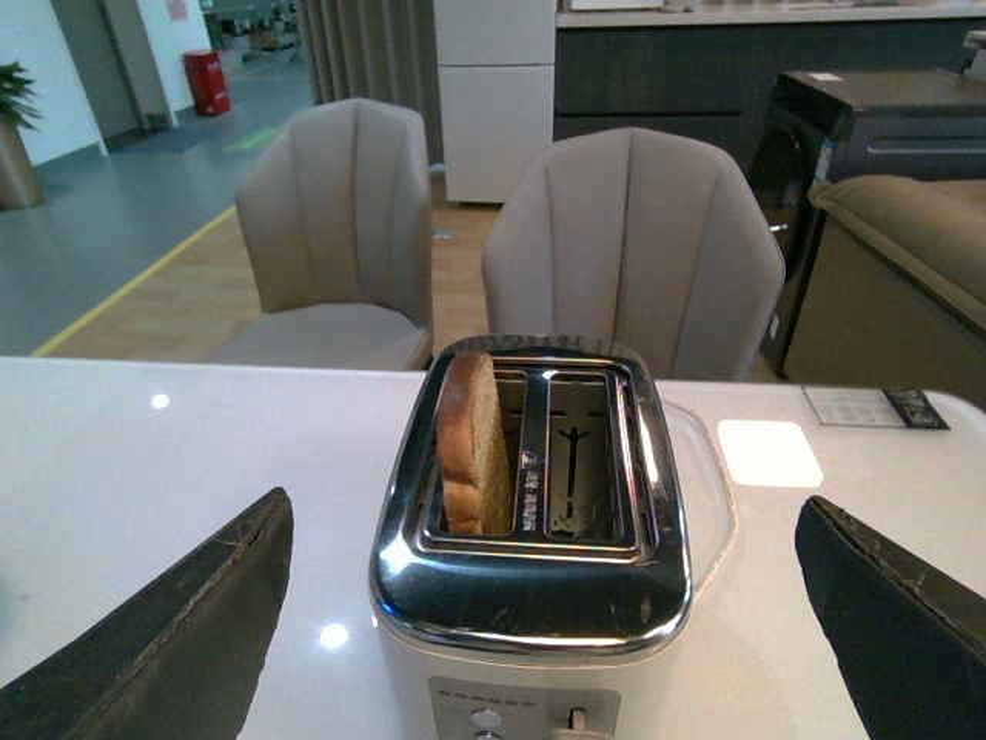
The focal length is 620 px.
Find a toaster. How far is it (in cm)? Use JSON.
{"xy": [532, 632], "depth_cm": 25.5}
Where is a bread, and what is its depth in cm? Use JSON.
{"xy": [470, 446], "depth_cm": 30.6}
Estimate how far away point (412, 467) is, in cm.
33.7
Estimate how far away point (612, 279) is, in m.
1.10
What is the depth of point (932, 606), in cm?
7.3
